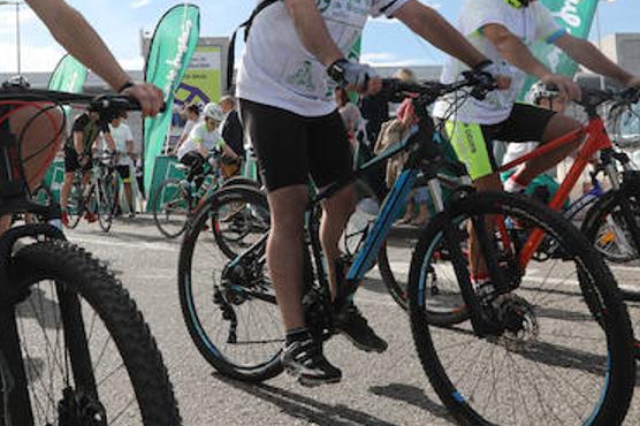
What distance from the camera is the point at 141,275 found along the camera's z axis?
6.81 metres

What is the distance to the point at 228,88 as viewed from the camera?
407cm

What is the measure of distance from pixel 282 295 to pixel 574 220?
5.74 ft

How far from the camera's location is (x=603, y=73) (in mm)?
4401

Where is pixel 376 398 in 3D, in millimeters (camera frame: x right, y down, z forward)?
(232, 752, 3352)

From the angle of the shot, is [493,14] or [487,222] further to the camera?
[493,14]

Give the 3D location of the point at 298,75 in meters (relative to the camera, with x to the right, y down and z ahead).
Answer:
(-0.10, -0.63, 3.50)

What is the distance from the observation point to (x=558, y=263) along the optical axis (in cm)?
263

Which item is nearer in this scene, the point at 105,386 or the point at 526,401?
the point at 105,386

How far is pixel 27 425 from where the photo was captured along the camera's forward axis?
1868mm

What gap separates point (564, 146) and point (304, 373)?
2031 millimetres

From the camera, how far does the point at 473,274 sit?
2.85m

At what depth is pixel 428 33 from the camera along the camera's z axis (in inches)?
142

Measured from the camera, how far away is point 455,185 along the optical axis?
116 inches

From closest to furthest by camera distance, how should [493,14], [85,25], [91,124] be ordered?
1. [91,124]
2. [85,25]
3. [493,14]

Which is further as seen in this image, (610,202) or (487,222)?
(610,202)

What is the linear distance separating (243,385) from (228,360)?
186 millimetres

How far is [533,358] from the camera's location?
113 inches

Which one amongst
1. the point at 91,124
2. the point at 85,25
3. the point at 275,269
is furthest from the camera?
the point at 275,269

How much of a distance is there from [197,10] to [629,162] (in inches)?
456

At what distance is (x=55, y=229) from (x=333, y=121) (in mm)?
1962

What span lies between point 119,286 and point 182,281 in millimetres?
2388

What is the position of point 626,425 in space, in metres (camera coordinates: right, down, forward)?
(1.10, 0.75, 2.95)
